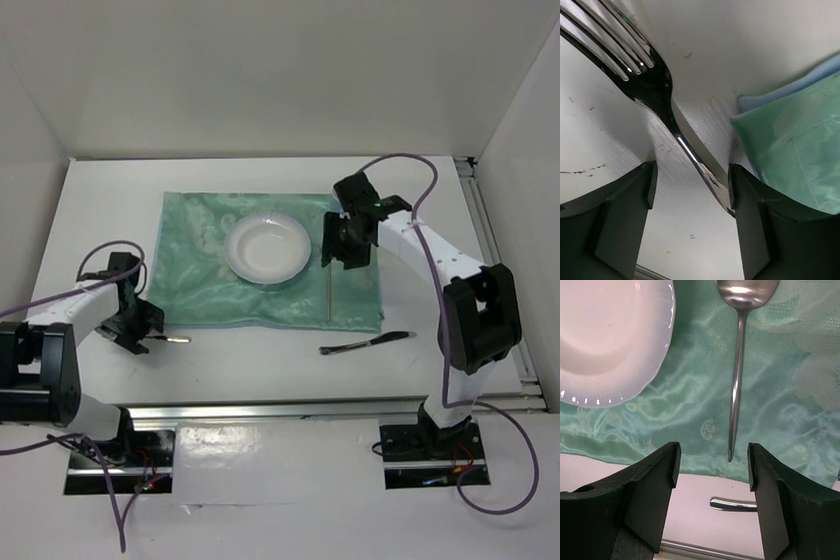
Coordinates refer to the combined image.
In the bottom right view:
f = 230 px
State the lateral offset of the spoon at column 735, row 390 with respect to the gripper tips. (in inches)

0.7 inches right

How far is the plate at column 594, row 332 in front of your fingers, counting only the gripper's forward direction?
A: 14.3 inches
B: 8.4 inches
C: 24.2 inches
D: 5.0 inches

D

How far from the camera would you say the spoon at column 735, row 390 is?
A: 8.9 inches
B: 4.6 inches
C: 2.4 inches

A

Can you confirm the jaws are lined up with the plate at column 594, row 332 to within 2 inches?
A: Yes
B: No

B

